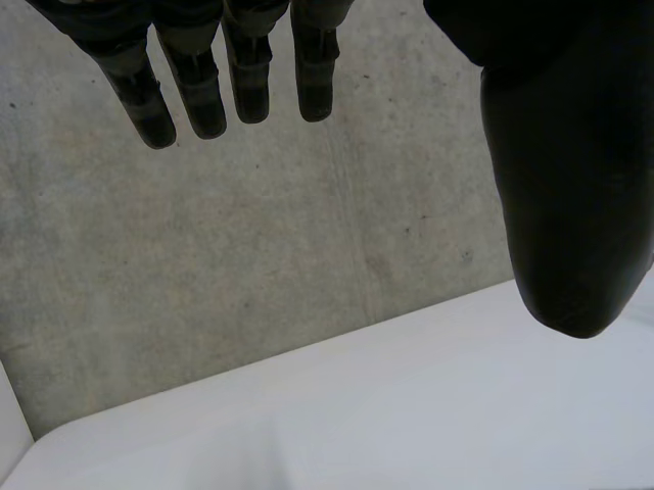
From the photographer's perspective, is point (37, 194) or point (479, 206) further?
point (479, 206)

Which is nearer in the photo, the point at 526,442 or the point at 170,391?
the point at 526,442

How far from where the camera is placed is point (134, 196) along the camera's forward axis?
0.60 meters

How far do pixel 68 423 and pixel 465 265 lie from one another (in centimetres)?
72.3

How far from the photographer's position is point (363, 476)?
1.261ft

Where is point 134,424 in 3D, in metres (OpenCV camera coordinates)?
(-0.278, 0.253, 0.571)

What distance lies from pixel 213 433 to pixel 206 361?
17.2 cm

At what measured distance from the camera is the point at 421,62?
69.0cm

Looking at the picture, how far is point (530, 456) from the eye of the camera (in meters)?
0.36

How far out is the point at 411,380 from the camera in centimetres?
52.6

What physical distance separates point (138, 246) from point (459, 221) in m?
0.56

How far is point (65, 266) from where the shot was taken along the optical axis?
0.59 meters

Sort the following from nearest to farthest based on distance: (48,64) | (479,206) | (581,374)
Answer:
1. (581,374)
2. (48,64)
3. (479,206)

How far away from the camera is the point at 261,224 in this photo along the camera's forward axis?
65.7 centimetres

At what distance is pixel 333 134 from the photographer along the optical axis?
0.67 meters

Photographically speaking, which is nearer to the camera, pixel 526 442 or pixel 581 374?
pixel 526 442

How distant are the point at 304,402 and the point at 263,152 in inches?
15.05

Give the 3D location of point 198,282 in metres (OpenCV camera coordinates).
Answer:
(-0.207, 0.054, 0.643)

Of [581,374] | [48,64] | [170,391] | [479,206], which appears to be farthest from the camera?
[479,206]

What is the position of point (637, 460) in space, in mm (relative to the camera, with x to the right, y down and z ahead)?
(265, 182, 341)

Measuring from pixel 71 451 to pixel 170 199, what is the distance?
37.4cm

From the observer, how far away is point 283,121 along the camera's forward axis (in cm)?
64.4

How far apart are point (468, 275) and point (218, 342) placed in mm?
477
